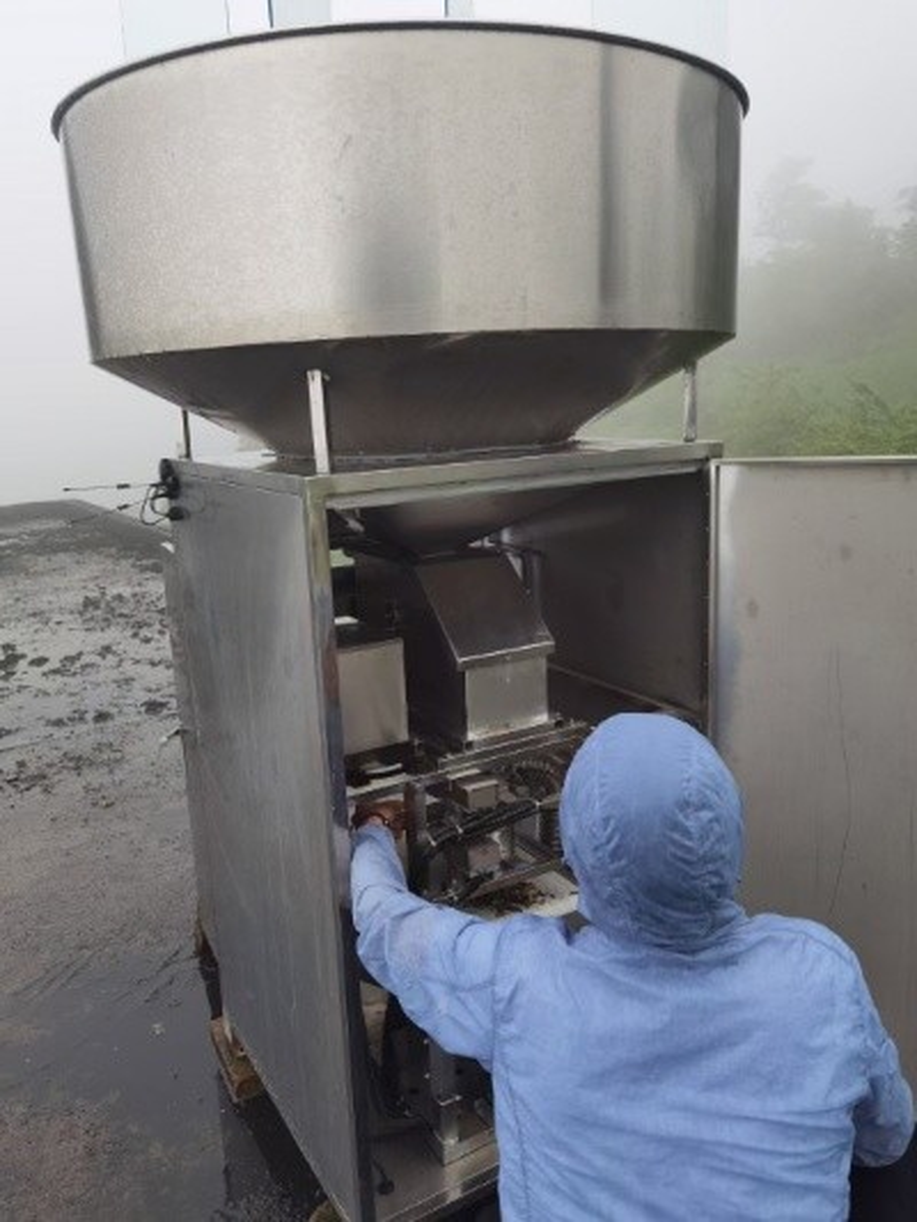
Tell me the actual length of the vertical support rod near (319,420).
about 18cm
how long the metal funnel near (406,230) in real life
about 111cm
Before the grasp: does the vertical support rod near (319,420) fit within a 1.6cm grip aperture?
nope
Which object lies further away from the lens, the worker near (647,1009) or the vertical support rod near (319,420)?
the vertical support rod
